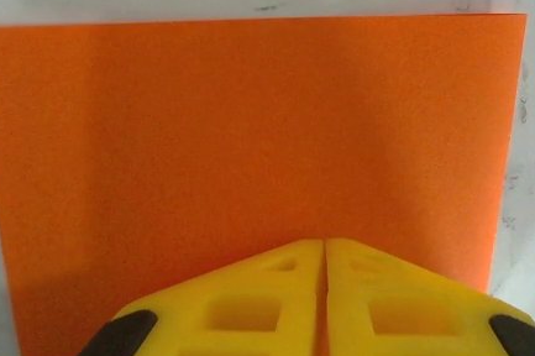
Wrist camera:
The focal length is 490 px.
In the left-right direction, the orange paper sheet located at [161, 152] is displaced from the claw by 2.3 cm left.
